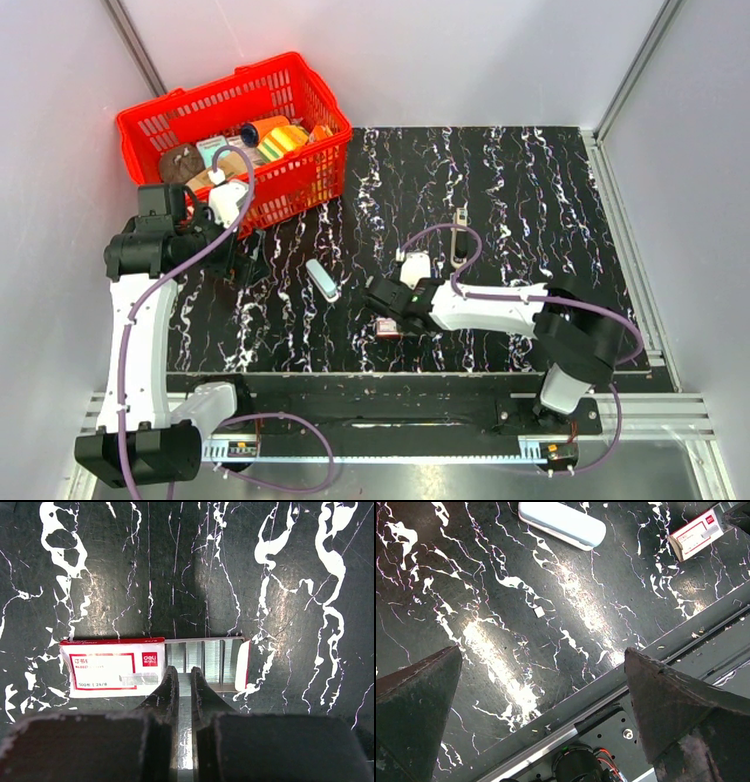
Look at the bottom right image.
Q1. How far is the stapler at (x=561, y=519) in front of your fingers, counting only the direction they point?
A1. approx. 20.7 cm

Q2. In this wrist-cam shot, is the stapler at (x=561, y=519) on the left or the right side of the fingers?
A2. right

